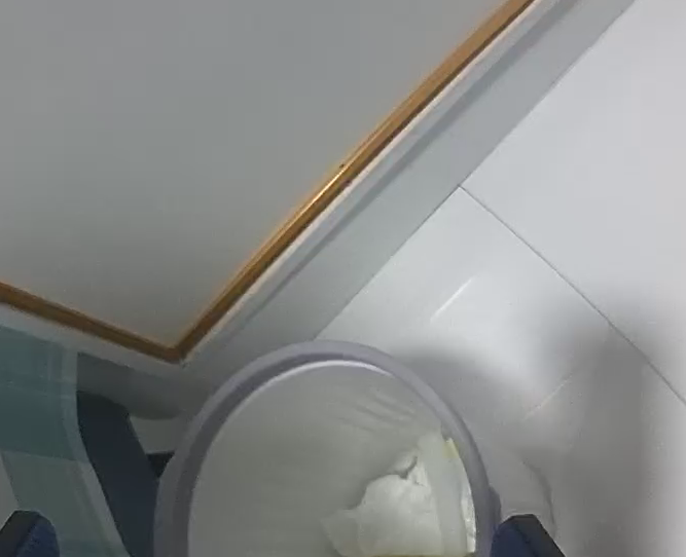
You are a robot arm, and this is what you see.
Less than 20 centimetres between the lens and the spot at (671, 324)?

no

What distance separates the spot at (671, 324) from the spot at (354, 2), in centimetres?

Around 29.6 centimetres.

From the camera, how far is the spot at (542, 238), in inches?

Roughly 18.5 inches.

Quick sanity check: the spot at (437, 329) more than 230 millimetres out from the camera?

yes

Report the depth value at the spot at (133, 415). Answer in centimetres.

Roughly 52.1 centimetres from the viewpoint.

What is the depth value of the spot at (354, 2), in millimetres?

349 millimetres or so.

